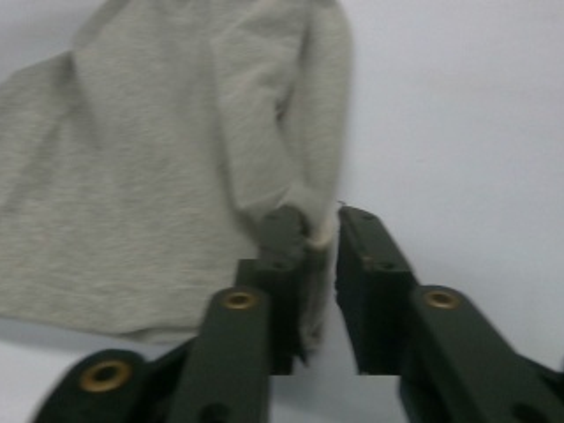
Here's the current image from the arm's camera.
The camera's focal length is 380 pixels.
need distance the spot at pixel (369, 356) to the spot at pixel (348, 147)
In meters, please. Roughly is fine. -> Close to 0.15 m.
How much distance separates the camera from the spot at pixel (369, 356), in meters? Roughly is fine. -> I'd say 0.08 m.
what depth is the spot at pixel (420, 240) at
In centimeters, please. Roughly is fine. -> Estimated at 17 cm.
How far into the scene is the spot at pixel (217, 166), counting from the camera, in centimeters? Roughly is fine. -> Looks like 19 cm.
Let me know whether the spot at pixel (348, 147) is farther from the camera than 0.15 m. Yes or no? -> Yes.
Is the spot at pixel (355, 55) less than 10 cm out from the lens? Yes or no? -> No.
